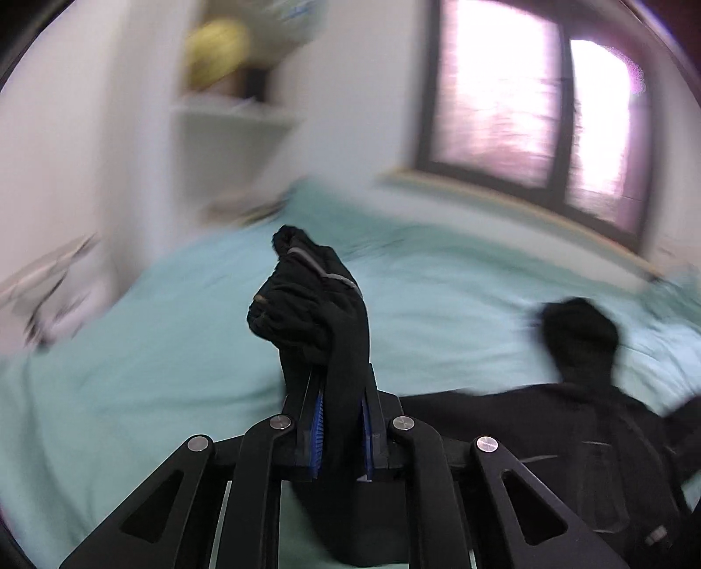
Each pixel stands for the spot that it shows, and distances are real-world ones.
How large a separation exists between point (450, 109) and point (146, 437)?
3.817ft

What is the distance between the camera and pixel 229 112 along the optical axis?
0.589 m

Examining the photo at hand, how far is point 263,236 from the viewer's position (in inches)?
29.49

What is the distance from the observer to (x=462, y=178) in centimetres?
85.2

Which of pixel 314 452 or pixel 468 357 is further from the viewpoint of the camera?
pixel 468 357

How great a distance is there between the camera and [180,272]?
0.494 meters

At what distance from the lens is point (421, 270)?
706 millimetres

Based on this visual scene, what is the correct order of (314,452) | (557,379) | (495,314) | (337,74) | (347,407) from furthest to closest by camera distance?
1. (337,74)
2. (495,314)
3. (557,379)
4. (347,407)
5. (314,452)

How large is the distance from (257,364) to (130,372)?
0.633ft

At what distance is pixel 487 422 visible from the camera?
0.936 feet

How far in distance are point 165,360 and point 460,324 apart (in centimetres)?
52.7

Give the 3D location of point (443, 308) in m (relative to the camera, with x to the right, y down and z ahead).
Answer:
(0.210, 0.019, 0.557)

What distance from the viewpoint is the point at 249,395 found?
1.006 feet

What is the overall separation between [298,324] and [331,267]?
0.102ft

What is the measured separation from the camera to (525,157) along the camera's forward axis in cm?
74.5

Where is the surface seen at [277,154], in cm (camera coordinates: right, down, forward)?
(-26.7, -56.8, 93.3)

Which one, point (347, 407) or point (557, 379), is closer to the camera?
point (347, 407)

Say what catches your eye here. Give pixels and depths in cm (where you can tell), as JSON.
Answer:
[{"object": "window", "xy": [539, 101]}, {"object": "hood", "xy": [578, 333], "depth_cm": 44.0}, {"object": "mint-green bed cover", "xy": [132, 372], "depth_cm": 28.3}]
